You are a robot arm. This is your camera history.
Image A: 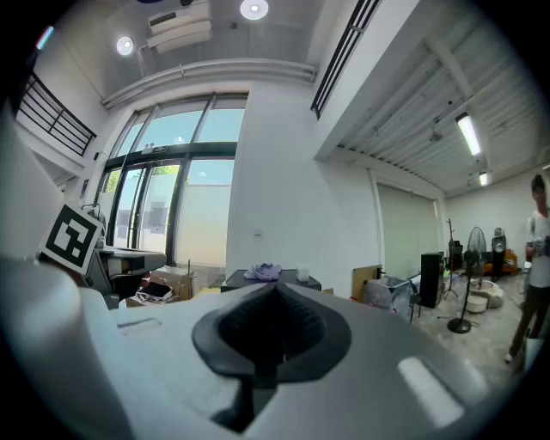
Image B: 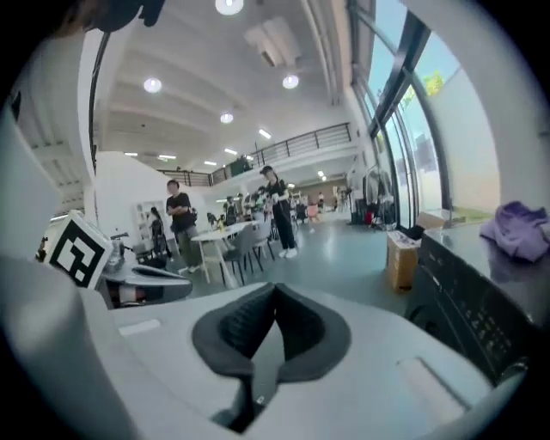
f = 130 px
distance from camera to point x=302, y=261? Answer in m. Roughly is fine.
Maybe 2.1m.
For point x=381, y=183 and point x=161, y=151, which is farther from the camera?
I'd go with point x=161, y=151.
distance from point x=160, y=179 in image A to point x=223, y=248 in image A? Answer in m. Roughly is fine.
Around 1.7m.
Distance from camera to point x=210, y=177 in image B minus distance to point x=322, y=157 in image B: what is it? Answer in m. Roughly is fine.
Close to 1.7m.
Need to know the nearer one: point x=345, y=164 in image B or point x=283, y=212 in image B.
It's point x=283, y=212 in image B.
